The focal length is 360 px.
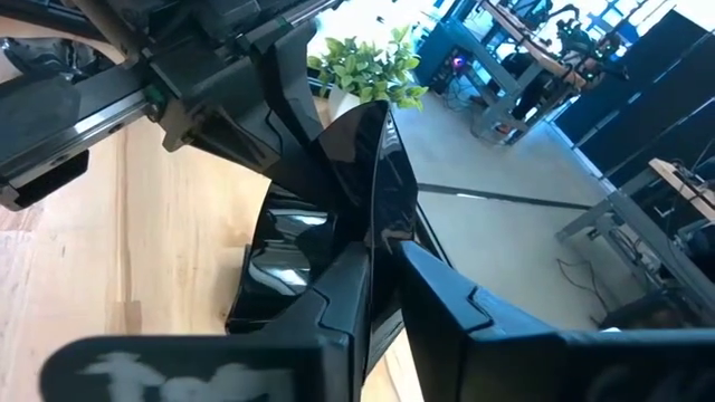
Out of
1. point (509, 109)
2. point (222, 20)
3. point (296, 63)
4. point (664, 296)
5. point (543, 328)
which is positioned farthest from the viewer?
point (509, 109)

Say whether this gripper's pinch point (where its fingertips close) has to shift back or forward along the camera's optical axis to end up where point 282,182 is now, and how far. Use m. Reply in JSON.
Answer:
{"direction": "forward", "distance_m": 0.056}

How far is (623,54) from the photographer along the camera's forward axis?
3688mm

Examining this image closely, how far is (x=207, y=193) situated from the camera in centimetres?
37.6

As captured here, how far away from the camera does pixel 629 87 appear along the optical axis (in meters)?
3.67

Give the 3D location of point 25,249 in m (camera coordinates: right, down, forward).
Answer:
(-0.241, 0.037, 0.263)

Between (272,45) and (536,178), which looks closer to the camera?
(272,45)

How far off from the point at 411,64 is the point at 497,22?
3560 millimetres

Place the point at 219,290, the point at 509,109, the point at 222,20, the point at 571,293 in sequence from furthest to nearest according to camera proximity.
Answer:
the point at 509,109 > the point at 571,293 > the point at 219,290 > the point at 222,20

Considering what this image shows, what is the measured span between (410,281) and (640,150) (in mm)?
4587

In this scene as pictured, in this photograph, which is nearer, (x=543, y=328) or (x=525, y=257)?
(x=543, y=328)

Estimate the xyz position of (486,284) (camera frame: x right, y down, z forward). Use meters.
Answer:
(0.717, 0.463, 1.993)

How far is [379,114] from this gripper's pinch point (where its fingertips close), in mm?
49

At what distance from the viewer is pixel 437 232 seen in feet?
6.78

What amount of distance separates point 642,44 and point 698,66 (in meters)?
0.52

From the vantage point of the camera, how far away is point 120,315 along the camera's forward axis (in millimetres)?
267

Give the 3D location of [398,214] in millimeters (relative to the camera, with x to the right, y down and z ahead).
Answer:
(14, 5, 119)

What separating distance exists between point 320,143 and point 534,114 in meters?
3.75

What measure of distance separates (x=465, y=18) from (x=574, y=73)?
1.17 meters

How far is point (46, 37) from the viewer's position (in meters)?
0.40

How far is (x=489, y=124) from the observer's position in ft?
11.00

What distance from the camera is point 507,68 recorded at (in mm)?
3386

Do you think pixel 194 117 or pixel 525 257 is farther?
pixel 525 257

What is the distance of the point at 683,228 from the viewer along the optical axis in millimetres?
2667

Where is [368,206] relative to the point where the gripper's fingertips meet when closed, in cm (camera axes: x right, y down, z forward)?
(-0.6, -1.6, 1.1)

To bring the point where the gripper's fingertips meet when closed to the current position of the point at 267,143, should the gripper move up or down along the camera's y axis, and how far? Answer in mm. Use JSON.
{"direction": "up", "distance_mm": 41}

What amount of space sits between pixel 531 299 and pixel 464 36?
2435 mm
